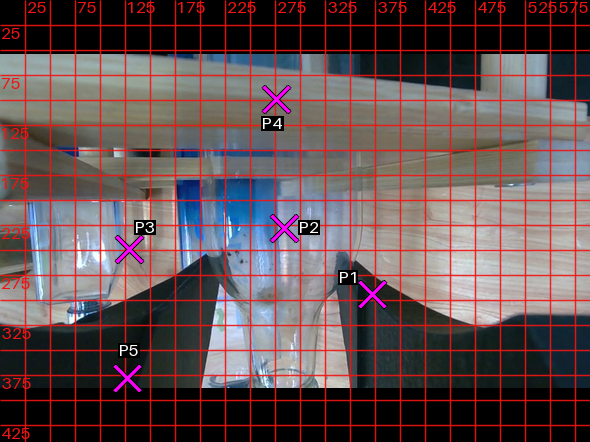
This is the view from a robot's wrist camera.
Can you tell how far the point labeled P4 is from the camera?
Estimated at 4.9 cm.
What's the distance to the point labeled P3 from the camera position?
The point labeled P3 sits about 35.6 cm away.
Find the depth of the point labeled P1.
I'd estimate 9.3 cm.
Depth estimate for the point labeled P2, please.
I'd say 10.5 cm.
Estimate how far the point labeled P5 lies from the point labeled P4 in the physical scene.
They're about 6.2 cm apart.
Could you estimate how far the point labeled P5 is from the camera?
6.4 cm from the camera.
